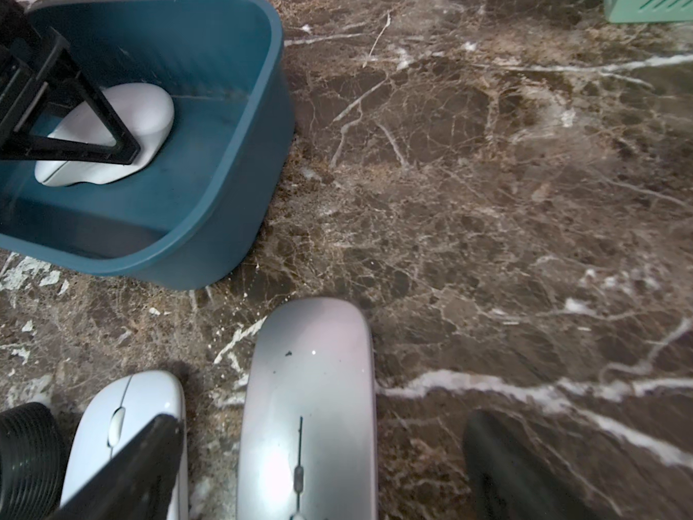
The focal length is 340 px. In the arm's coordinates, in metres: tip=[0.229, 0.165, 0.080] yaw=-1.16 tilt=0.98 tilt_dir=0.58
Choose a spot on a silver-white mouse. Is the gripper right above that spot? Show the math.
Silver-white mouse: pixel (305, 498)
Going straight down, the gripper lands at: (348, 435)
Gap right in the picture: about -0.016 m
Gap up in the picture: about -0.020 m
Picture right, in the arm's axes = (cos(yaw), sin(yaw)) = (cos(-1.16), sin(-1.16)) = (0.399, -0.917)
Picture up, in the arm's axes = (-sin(yaw), cos(yaw)) = (0.917, 0.399)
Move = gap right * picture right + gap up * picture up = -0.016 * (0.399, -0.917) + (-0.020) * (0.917, 0.399) = (-0.025, 0.007) m
Target = tip + move = (0.229, 0.165) + (-0.025, 0.007) = (0.204, 0.172) m
Length of the move = sqrt((-0.025)^2 + 0.007^2) = 0.026 m
Lined up (within 0.02 m)? 0.026 >= 0.02, so no
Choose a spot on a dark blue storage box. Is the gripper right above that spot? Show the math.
Dark blue storage box: pixel (158, 218)
Going straight down, the gripper lands at: (348, 435)
Gap right in the picture: about -0.125 m
Gap up in the picture: about 0.118 m
Picture right, in the arm's axes = (cos(yaw), sin(yaw)) = (cos(-1.16), sin(-1.16)) = (0.399, -0.917)
Picture up, in the arm's axes = (-sin(yaw), cos(yaw)) = (0.917, 0.399)
Move = gap right * picture right + gap up * picture up = -0.125 * (0.399, -0.917) + 0.118 * (0.917, 0.399) = (0.058, 0.162) m
Target = tip + move = (0.229, 0.165) + (0.058, 0.162) = (0.287, 0.327) m
Length of the move = sqrt(0.058^2 + 0.162^2) = 0.172 m
Lined up (within 0.02 m)? 0.172 >= 0.02, so no
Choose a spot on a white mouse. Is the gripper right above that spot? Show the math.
White mouse: pixel (142, 103)
Going straight down, the gripper lands at: (348, 435)
Gap right in the picture: about -0.142 m
Gap up in the picture: about 0.197 m
Picture right, in the arm's axes = (cos(yaw), sin(yaw)) = (cos(-1.16), sin(-1.16)) = (0.399, -0.917)
Picture up, in the arm's axes = (-sin(yaw), cos(yaw)) = (0.917, 0.399)
Move = gap right * picture right + gap up * picture up = -0.142 * (0.399, -0.917) + 0.197 * (0.917, 0.399) = (0.124, 0.209) m
Target = tip + move = (0.229, 0.165) + (0.124, 0.209) = (0.353, 0.374) m
Length of the move = sqrt(0.124^2 + 0.209^2) = 0.243 m
Lined up (within 0.02 m)? 0.243 >= 0.02, so no
